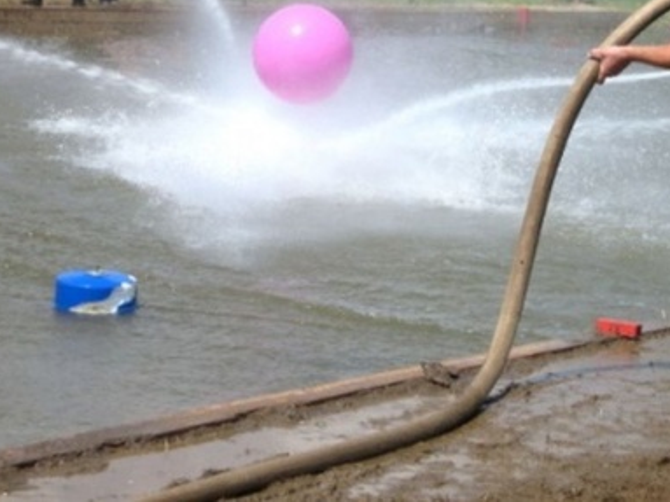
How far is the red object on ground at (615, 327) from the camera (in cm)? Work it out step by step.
Edges: (594, 325), (642, 330)
True size ≈ 20.1 cm
Size in the image = √((642 − 594)² + (330 − 325)²) = 48 px
Focal length ≈ 1810 px
Distance = focal length × true size / size in the image = 1810 × 20.1 / 48 = 757.9 cm
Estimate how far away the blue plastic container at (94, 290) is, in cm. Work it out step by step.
Edges: (53, 293), (137, 293)
True size ≈ 35.9 cm
Size in the image = 137 − 53 = 84 px
Distance = focal length × true size / size in the image = 1810 × 35.9 / 84 = 773.6 cm
